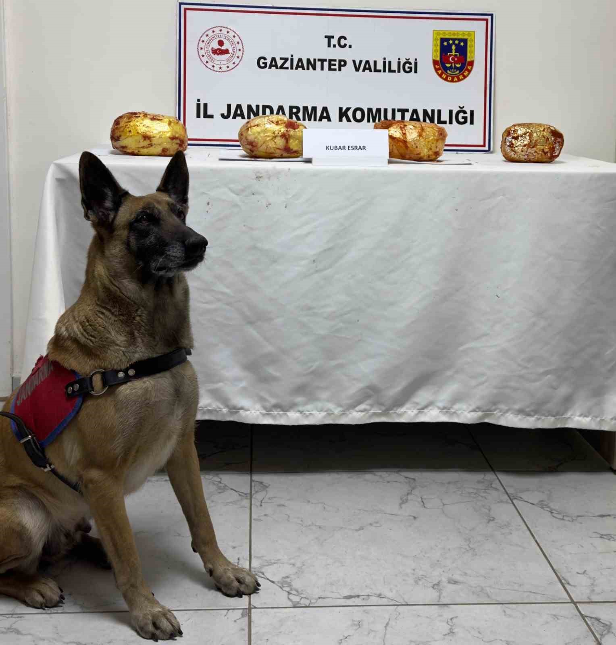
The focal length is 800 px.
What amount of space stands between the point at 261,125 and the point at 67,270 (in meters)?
0.68

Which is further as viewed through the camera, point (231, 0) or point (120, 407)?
point (231, 0)

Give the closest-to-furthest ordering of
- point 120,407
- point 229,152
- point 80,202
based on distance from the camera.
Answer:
point 120,407 < point 80,202 < point 229,152

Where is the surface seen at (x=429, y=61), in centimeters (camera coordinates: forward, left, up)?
(274, -42, 90)

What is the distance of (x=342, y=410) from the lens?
2246 millimetres

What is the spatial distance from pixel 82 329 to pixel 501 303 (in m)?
1.15

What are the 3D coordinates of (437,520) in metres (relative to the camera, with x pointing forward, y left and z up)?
(2.05, -0.33, -0.51)

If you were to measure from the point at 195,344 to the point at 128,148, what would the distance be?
1.95ft

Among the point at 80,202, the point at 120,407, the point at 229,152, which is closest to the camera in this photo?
the point at 120,407

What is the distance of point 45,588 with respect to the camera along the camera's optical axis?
5.50ft

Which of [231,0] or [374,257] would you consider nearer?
[374,257]

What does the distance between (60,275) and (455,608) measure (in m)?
1.26

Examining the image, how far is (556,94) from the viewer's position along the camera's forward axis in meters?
2.79

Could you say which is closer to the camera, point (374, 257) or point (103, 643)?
point (103, 643)

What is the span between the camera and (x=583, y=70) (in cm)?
278

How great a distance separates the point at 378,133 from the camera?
218 centimetres

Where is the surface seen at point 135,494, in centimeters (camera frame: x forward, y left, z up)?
(220, 48, -47)

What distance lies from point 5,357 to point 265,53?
4.57ft

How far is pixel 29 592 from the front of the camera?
1.67 metres

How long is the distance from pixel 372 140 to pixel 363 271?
358 mm

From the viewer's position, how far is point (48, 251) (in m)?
2.06

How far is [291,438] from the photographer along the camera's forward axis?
2.58 meters

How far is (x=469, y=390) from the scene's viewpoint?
2.23 meters
